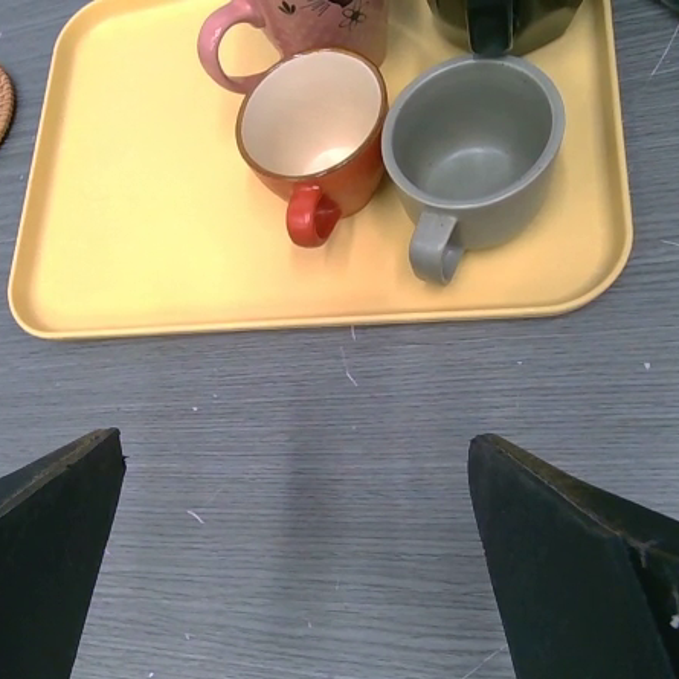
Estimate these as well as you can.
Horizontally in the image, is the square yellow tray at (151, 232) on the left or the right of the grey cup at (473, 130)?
left

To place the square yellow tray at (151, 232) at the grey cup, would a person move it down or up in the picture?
up

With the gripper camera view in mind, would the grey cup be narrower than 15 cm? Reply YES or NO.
YES

